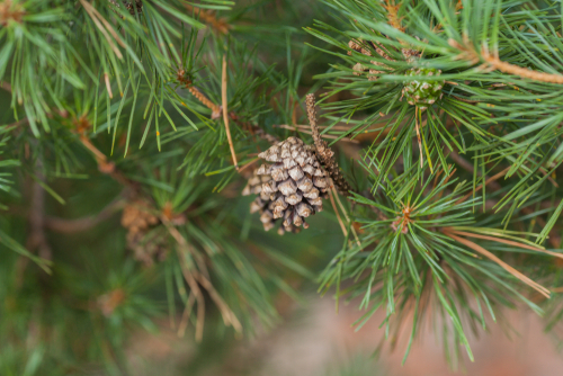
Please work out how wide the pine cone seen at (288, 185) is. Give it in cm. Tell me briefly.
Somewhere near 4.4 cm.
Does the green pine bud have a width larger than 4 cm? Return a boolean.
False
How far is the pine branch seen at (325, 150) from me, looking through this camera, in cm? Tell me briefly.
About 22.9 cm.
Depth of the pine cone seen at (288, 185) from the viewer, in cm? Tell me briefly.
Depth: 22.6 cm.
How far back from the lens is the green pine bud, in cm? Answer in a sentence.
It's about 21.2 cm away.
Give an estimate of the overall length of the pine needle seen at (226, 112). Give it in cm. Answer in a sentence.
I'd say 5.6 cm.
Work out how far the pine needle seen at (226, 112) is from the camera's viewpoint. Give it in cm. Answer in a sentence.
The camera is 24.8 cm from the pine needle seen at (226, 112).
